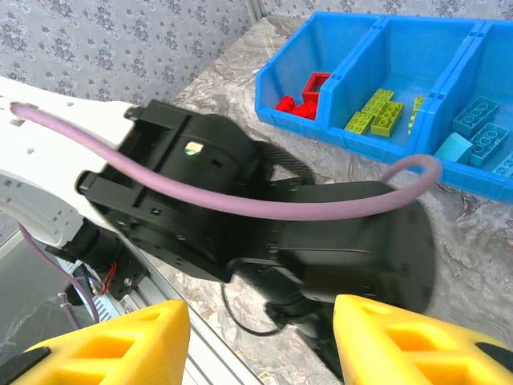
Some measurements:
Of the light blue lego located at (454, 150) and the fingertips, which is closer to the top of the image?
The light blue lego located at (454, 150) is closer to the top edge than the fingertips.
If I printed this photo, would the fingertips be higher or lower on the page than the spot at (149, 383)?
In the photo, the fingertips appear higher than the spot at (149, 383).
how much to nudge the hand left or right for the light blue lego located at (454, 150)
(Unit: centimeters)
Lining my fingers up with the light blue lego located at (454, 150) takes a sideways move of 27.6 cm to the right.
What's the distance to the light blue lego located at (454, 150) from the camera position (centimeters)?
Along the camera's viewing axis, the light blue lego located at (454, 150) is 43.4 cm out.
